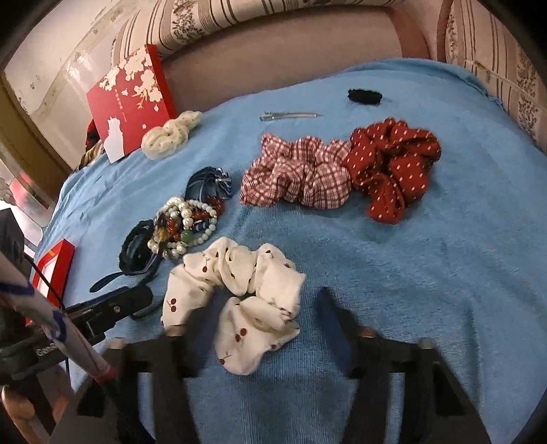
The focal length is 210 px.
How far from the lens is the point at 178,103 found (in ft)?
1.313

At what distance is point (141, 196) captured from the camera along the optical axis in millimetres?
246

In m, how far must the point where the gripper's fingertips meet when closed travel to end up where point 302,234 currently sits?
0.046

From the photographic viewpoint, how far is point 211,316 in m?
0.094

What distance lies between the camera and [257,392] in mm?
98

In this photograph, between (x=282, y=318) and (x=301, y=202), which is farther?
(x=301, y=202)

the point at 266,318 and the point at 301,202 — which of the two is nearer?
the point at 266,318

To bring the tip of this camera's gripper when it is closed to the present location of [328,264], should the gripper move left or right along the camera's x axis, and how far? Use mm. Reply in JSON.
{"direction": "right", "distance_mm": 36}

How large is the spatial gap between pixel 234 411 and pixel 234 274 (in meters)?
0.088

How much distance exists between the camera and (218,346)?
9.6 cm

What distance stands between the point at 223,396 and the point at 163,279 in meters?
0.112

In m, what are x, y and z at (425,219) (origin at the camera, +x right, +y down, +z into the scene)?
(0.107, -0.011, 0.116)

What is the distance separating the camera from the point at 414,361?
5.4 cm

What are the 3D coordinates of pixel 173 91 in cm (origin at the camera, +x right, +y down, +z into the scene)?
(-23.3, -34.9, 37.7)

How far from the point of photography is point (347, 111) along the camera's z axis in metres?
0.212

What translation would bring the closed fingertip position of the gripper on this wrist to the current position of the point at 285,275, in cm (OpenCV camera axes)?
(0.6, -1.8, -3.2)

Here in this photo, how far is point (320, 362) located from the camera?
0.328 ft

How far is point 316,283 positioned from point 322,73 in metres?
0.437

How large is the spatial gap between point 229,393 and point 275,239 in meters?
0.111

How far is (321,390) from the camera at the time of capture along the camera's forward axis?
9.0 centimetres

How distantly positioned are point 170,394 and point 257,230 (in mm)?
129

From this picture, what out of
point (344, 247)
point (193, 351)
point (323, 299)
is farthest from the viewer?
point (344, 247)

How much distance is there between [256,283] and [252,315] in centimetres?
1.7

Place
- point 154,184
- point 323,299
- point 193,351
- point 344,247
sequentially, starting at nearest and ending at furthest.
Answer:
point 193,351 → point 323,299 → point 344,247 → point 154,184

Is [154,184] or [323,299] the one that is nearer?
[323,299]

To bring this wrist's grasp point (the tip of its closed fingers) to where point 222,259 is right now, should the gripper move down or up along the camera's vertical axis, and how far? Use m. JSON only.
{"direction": "up", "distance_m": 0.022}

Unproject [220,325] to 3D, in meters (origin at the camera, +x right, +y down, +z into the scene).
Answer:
(-0.026, 0.046, 0.100)
